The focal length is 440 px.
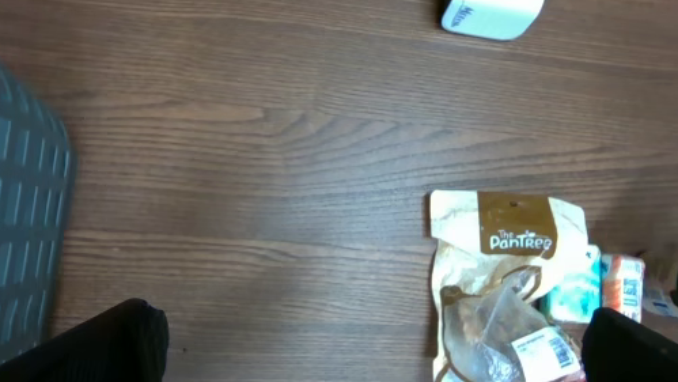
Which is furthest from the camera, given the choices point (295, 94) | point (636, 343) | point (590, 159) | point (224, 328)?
point (590, 159)

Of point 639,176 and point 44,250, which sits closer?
point 44,250

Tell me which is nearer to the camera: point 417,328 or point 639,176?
point 417,328

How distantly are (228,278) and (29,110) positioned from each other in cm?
19.8

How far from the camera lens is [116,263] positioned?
39.6 centimetres

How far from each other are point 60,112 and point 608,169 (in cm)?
54.4

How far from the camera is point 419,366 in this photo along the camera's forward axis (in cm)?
41.4

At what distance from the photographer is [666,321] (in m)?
0.445

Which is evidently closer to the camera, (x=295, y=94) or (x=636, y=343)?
(x=636, y=343)

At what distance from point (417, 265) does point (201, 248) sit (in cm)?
19.9

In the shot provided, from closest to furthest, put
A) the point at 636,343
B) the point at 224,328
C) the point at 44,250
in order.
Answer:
the point at 636,343 → the point at 44,250 → the point at 224,328

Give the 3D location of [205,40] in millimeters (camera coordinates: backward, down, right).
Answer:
(-425, -144, -127)

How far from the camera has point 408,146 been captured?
435 millimetres

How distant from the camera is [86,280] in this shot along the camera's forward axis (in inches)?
15.43

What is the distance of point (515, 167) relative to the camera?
446 millimetres

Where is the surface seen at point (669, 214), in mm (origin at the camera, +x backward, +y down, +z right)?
(-460, 26, 364)

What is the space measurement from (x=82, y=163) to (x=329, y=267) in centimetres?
23.7

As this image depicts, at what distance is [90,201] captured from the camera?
1.307 feet

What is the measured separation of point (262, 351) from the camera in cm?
40.1

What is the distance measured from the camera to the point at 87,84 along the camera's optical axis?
0.409m

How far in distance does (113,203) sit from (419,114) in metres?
0.295

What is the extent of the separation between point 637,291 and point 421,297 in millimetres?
197

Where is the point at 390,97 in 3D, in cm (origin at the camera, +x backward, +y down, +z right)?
(-43.9, -9.5, 5.2)
